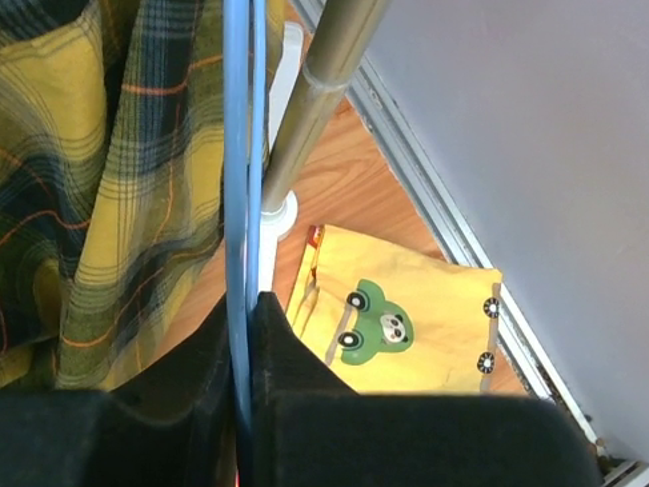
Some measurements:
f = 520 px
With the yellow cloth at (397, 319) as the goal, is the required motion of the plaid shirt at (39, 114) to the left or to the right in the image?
right
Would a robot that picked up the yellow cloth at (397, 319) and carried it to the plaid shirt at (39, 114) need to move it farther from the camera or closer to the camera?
closer
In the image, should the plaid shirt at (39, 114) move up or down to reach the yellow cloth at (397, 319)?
down
